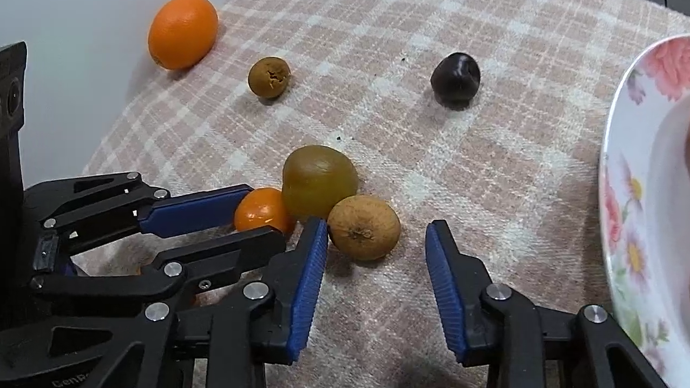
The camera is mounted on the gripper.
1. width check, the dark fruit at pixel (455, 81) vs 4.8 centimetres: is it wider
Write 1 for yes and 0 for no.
0
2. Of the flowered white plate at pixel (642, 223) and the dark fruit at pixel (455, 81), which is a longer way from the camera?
the dark fruit
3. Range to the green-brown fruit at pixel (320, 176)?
13 centimetres
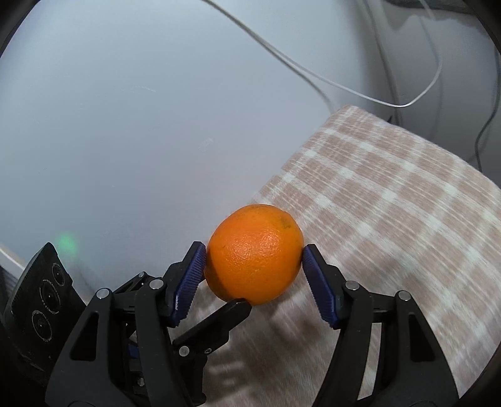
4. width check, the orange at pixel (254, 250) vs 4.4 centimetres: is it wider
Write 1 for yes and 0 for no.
1
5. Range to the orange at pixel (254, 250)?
10 centimetres
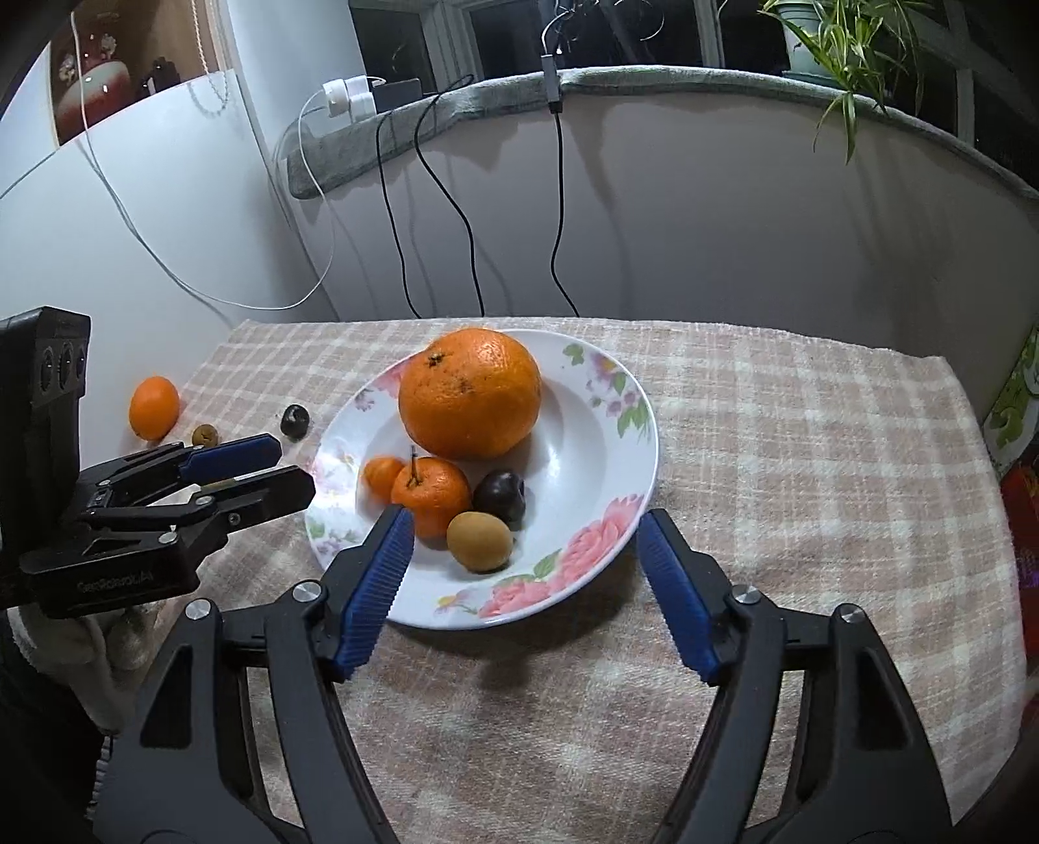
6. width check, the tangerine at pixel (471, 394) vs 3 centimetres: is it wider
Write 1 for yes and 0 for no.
1
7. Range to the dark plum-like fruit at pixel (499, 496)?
17 centimetres
